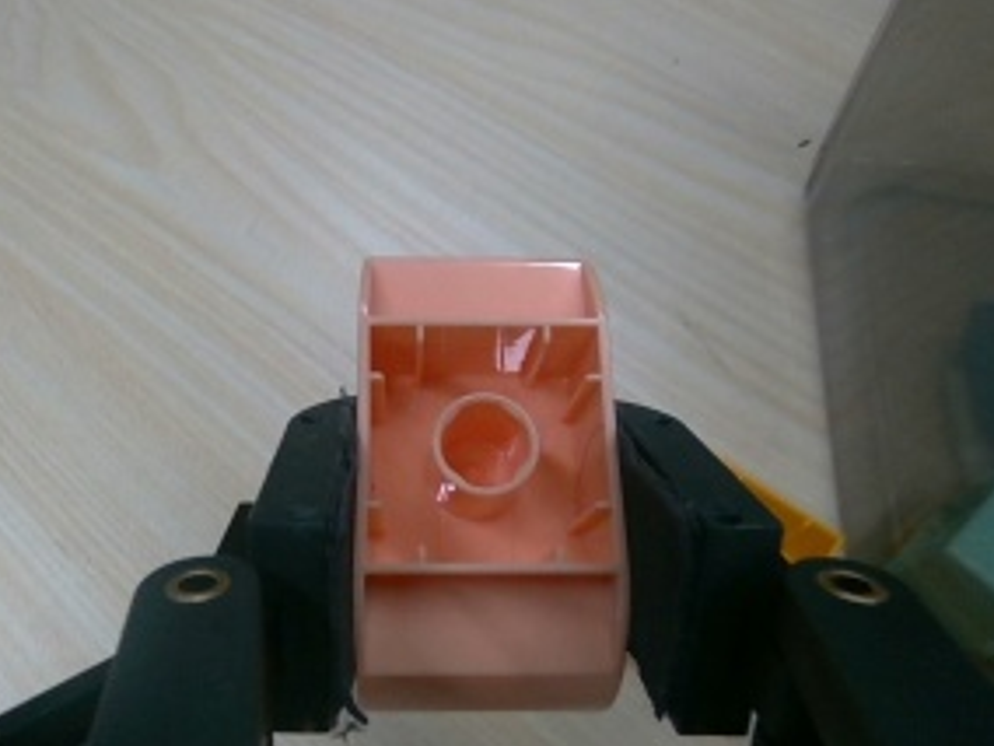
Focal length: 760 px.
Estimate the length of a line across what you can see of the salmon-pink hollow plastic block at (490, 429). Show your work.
True span ≈ 5.8 cm
Edges: (490, 260), (490, 709)
Span in the image = 709 - 260 = 449 px
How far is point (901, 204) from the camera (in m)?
0.223
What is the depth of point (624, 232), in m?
0.221
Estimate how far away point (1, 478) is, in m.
0.190
